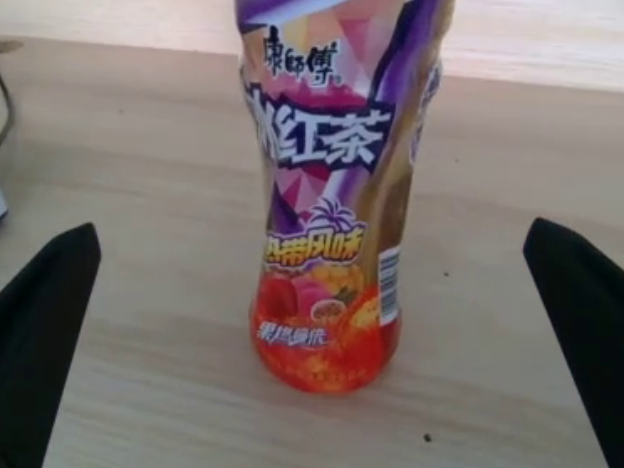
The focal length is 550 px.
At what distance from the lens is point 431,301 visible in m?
0.278

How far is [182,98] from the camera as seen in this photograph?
0.477 m

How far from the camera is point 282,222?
184 millimetres

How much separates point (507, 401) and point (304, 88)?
160 mm

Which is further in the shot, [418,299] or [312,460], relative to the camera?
[418,299]

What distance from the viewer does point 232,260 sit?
0.982ft

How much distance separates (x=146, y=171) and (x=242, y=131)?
0.083m

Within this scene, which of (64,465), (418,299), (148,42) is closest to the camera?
(64,465)

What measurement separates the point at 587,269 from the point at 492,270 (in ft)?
0.647

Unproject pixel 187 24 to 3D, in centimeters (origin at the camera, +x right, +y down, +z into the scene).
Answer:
(-12.7, -21.2, 56.0)

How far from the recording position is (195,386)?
233 millimetres

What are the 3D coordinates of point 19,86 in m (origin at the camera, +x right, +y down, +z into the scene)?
(-0.274, -0.138, 0.504)

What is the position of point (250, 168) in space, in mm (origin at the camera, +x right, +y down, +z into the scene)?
(-42, -44, 376)

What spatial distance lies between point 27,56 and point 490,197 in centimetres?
49.5

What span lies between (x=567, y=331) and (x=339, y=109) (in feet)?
0.257

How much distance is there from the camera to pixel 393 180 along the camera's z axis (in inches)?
6.94

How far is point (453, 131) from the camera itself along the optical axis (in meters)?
0.419

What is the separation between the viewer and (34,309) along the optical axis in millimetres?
90

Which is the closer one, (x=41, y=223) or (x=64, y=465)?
(x=64, y=465)

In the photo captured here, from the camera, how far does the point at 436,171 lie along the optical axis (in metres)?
0.375

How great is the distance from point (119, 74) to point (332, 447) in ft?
1.426

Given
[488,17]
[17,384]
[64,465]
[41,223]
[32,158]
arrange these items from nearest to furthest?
1. [17,384]
2. [64,465]
3. [41,223]
4. [32,158]
5. [488,17]

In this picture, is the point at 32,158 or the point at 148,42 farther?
the point at 148,42
